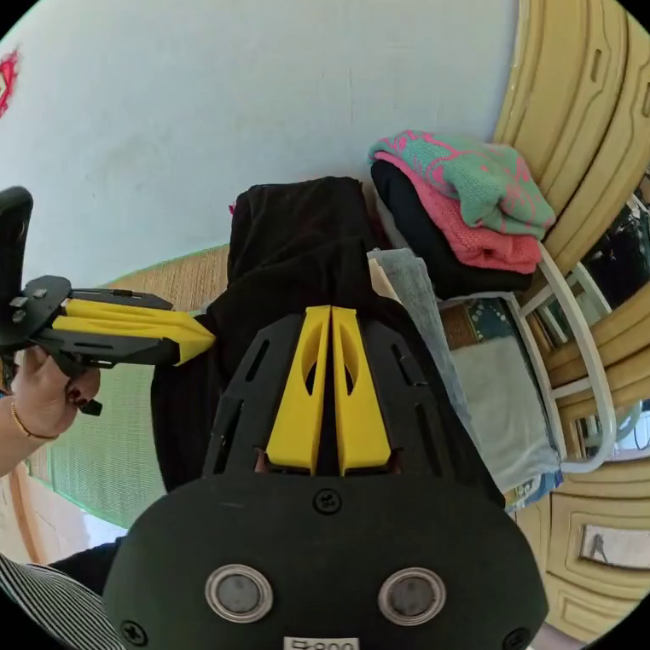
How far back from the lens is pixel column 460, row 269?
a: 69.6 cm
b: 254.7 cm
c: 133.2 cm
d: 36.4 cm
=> d
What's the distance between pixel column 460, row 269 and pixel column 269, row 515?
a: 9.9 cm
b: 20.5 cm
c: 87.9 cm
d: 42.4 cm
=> d
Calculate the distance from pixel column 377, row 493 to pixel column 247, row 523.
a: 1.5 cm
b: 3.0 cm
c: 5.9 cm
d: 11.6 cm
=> b
